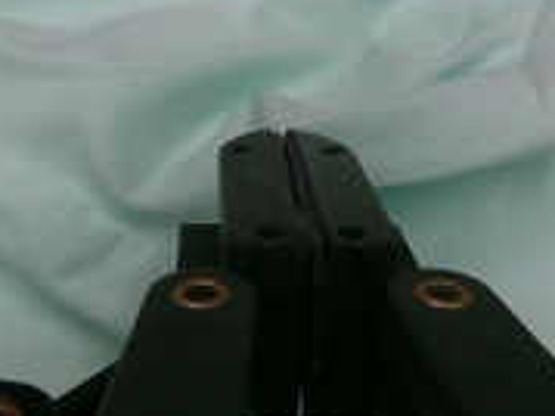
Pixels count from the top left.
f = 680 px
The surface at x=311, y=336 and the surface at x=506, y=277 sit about 5.2 cm from each other.
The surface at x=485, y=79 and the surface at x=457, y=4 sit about 3.3 cm from each other.
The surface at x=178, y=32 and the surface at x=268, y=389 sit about 9.2 cm from each other.
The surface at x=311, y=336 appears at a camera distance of 8.4 cm.
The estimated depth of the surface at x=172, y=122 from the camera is 13.5 cm.
